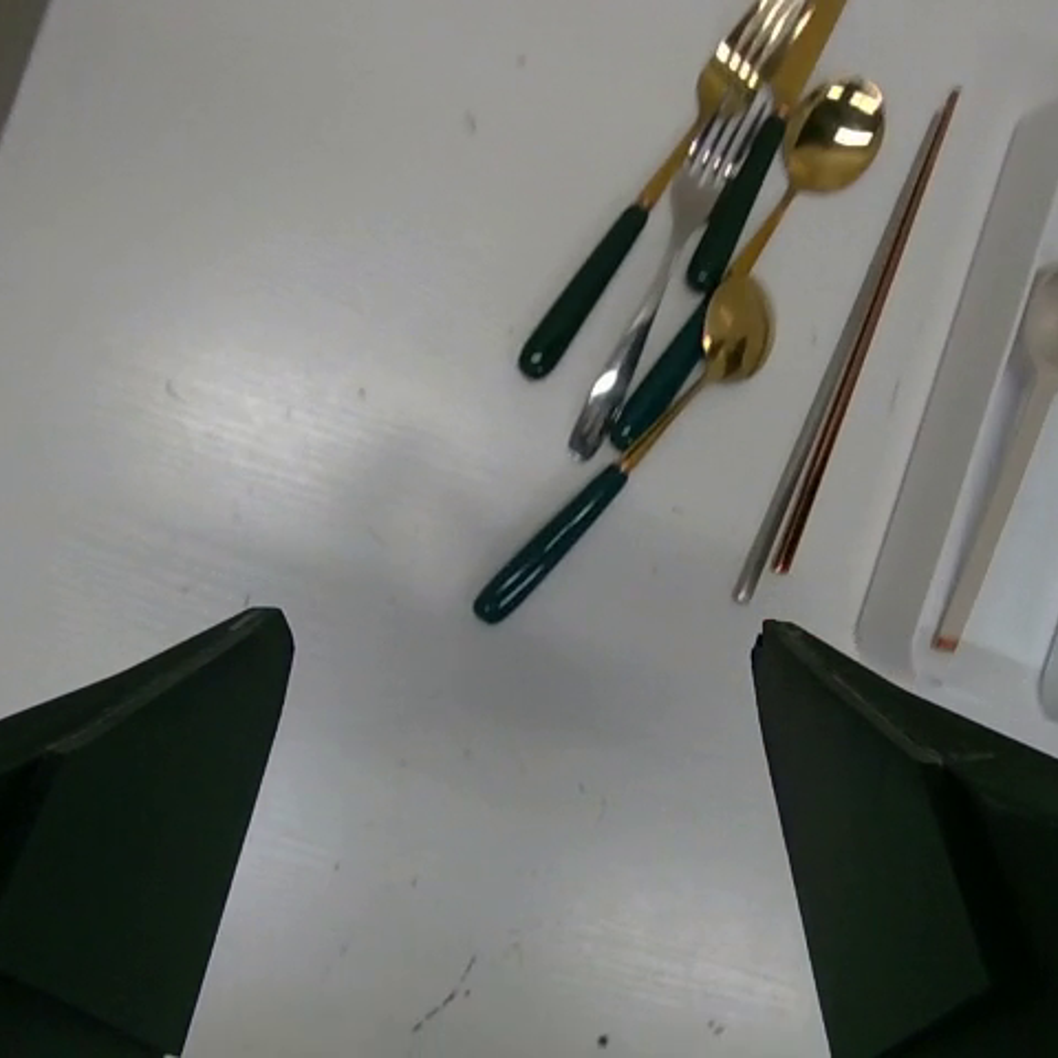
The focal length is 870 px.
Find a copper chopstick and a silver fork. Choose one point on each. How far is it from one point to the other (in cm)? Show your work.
Copper chopstick: at (832, 428), depth ≈ 37.6 cm
Silver fork: at (715, 155), depth ≈ 35.9 cm
Gap in the image plane ≈ 12.4 cm
Depth gap = 37.6 - 35.9 = 1.7 cm
Straight-line distance = sqrt(gap in the image plane^2 + depth gap^2) = sqrt(12.4^2 + 1.7^2) = 12.5 cm
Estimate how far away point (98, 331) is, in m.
0.32
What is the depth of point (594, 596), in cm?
36.3
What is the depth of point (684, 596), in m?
0.37
